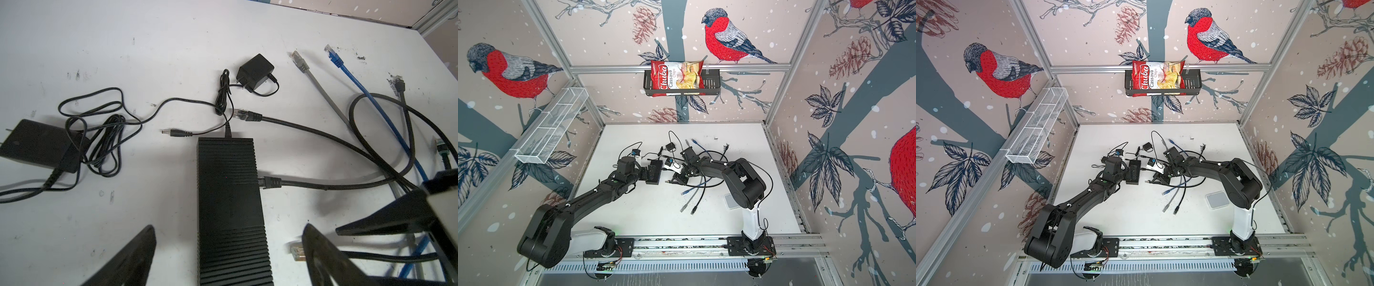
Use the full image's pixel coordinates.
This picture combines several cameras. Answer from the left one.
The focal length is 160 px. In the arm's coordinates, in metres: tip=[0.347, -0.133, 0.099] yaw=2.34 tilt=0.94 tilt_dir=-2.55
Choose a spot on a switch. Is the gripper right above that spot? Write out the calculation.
Switch: pixel (230, 198)
Where the gripper would land: (210, 229)
Offset right in the image ≈ 0.019 m
Offset up in the image ≈ 0.026 m
Image right, in the arm's axes = (cos(yaw), sin(yaw)) = (cos(2.34), sin(2.34)) = (-0.696, 0.718)
Image up, in the arm's axes = (-sin(yaw), cos(yaw)) = (-0.718, -0.696)
Move = offset right * image right + offset up * image up = 0.019 * (-0.696, 0.718) + 0.026 * (-0.718, -0.696) = (-0.032, -0.004) m
New position = tip + move = (0.347, -0.133) + (-0.032, -0.004) = (0.315, -0.137) m
Length of the move = sqrt((-0.032)^2 + (-0.004)^2) = 0.032 m
Lined up (within 0.02 m)? 0.032 >= 0.02, so no
